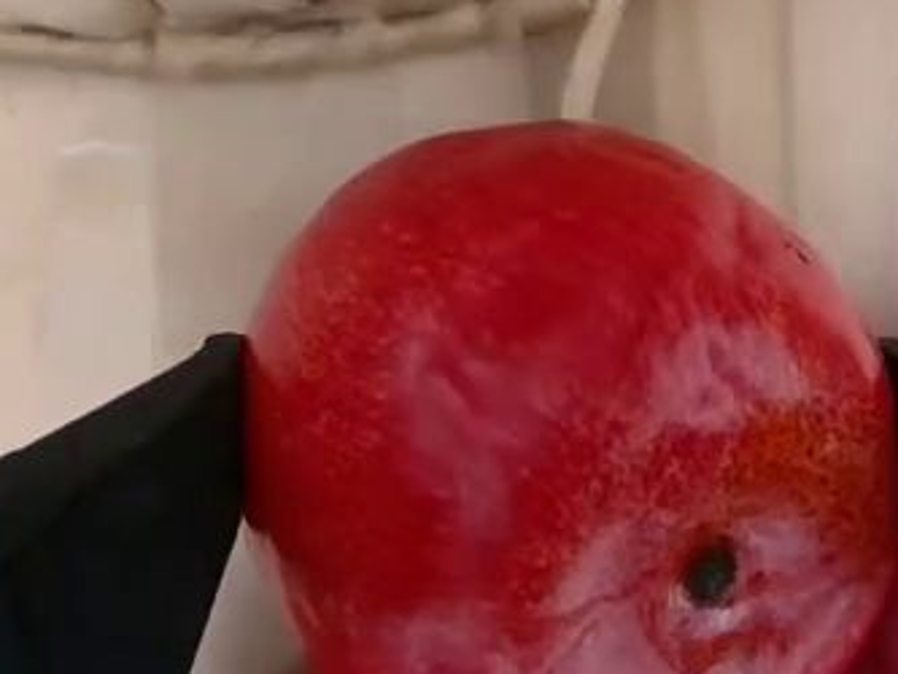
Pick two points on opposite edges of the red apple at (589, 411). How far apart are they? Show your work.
True size ≈ 6.6 cm
Edges: (252, 411), (891, 411)
Size in pixels = 891 − 252 = 639 px
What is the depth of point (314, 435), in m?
0.085
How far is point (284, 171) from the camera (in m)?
0.161
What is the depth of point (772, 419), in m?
0.082
